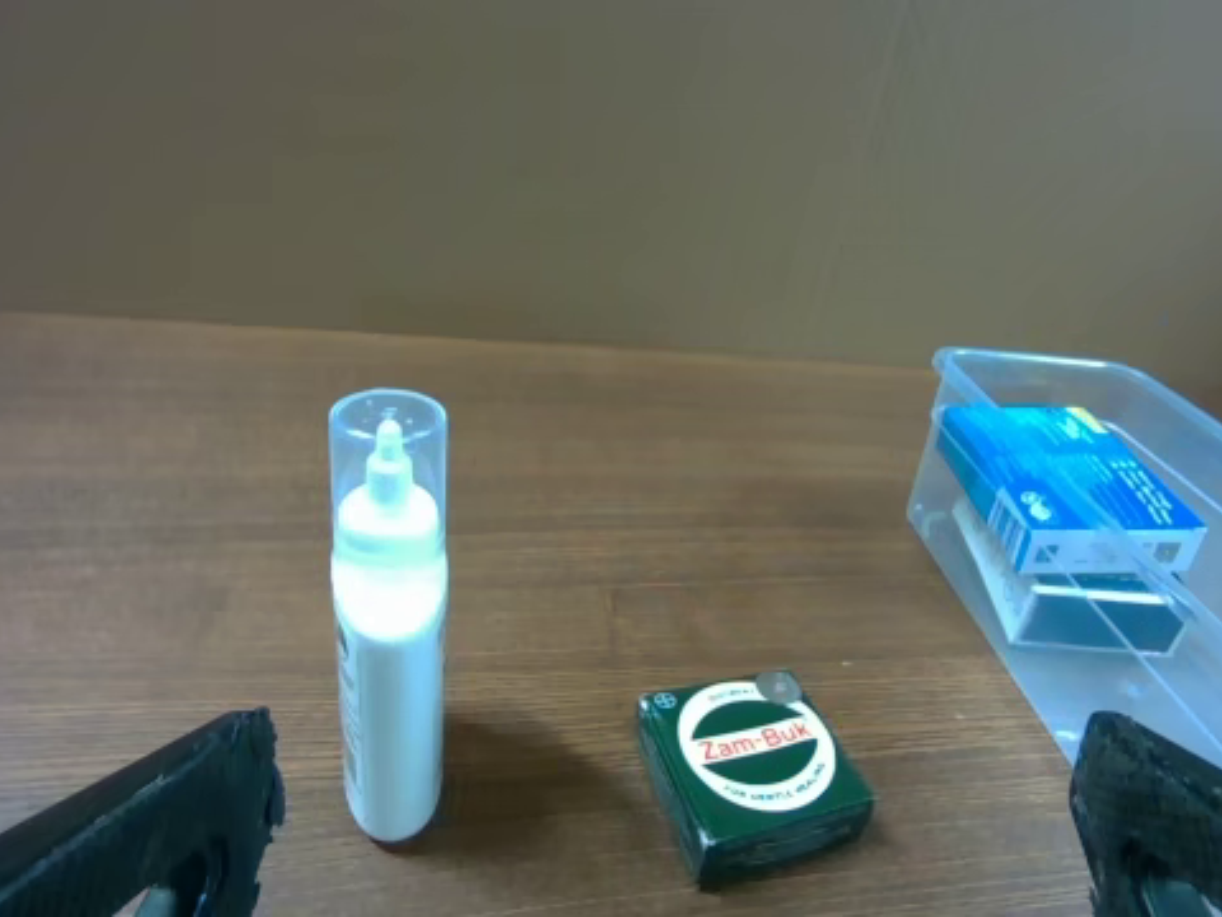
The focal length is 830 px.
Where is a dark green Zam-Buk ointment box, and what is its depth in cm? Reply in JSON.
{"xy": [757, 778], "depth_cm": 27.4}
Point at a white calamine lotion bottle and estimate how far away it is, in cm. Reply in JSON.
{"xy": [388, 424], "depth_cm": 20.5}
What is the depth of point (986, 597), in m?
0.40
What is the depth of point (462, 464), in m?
0.46
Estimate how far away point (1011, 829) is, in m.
0.30
